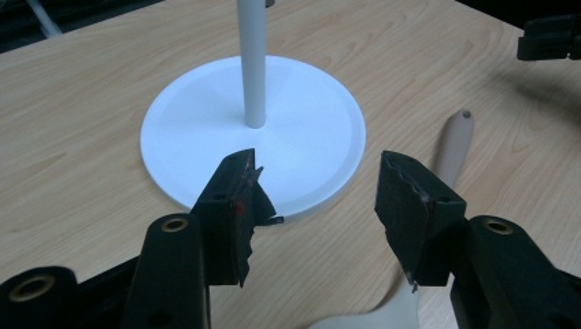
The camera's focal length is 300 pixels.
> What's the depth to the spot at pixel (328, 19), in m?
0.423 meters
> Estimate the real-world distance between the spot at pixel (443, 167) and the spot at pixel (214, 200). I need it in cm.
24.5 centimeters
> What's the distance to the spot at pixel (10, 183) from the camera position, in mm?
248 millimeters
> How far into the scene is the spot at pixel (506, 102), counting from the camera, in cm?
33.6 centimeters
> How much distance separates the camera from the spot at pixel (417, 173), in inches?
3.4 inches
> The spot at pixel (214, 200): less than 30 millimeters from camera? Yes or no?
no
